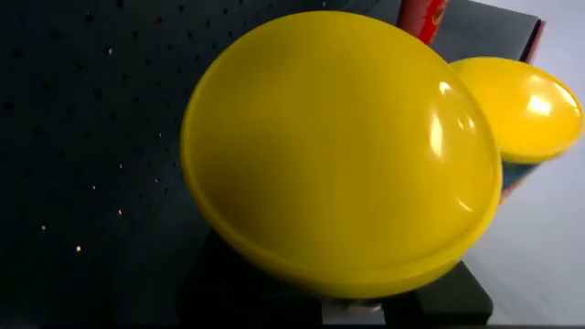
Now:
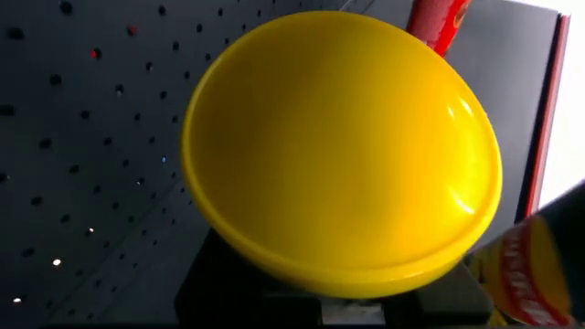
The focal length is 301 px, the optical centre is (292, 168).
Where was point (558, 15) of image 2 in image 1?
[537, 21]
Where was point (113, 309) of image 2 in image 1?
[149, 222]
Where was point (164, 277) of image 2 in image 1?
[187, 203]
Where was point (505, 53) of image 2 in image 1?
[483, 50]
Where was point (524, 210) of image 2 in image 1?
hidden
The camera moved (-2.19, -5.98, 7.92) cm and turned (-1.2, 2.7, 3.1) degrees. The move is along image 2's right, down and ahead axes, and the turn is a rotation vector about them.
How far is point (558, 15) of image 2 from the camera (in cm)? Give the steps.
In image 1: (537, 21)
Lens distortion: small
Corrected for the turn = (537, 21) rotated by (1.2, -2.7, -3.1) degrees = (509, 6)
Parallax in x = 509 - 558 = -49 px
Pixels from centre = 509 - 292 = 217 px
Depth = (focal length * move right - pixels from centre * move ahead) / parallax = (301 * (-2.19) - 217 * 7.92) / (-49) = (-659.19 - 1718.64) / (-49) = -2377.83 / (-49) = 48.5 cm
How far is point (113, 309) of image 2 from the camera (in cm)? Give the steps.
In image 1: (149, 222)
Lens distortion: small
Corrected for the turn = (149, 222) rotated by (1.2, -2.7, -3.1) degrees = (135, 225)
Parallax in y = 225 - 309 = -84 px
Pixels from centre = 225 - 168 = 57 px
Depth = (focal length * move down - pixels from centre * move ahead) / parallax = (301 * (-5.98) - 57 * 7.92) / (-84) = (-1799.98 - 451.44) / (-84) = -2251.42 / (-84) = 26.8 cm
